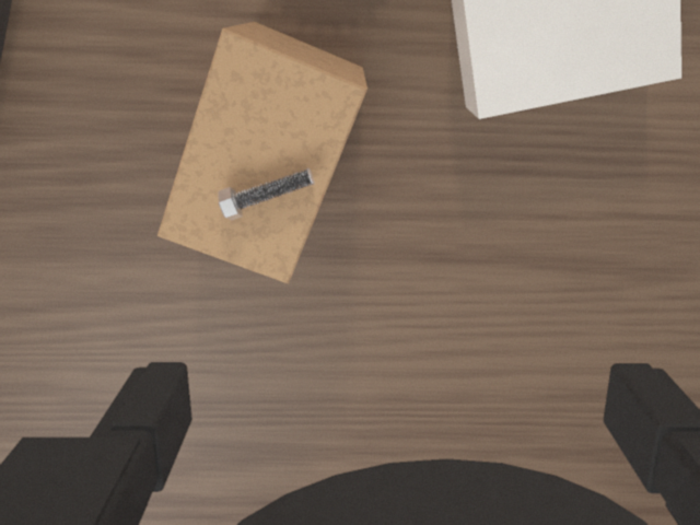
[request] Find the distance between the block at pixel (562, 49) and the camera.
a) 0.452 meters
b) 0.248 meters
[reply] b) 0.248 meters
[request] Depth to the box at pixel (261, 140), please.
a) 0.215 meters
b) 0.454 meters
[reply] a) 0.215 meters
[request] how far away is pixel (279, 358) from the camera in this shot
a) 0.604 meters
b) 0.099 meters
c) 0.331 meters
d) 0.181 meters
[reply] c) 0.331 meters
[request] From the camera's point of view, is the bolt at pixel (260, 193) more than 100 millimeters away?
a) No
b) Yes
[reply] b) Yes
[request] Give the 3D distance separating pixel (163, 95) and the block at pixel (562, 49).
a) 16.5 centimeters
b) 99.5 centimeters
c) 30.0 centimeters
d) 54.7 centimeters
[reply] a) 16.5 centimeters
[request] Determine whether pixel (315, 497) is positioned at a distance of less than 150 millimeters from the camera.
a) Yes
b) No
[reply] a) Yes
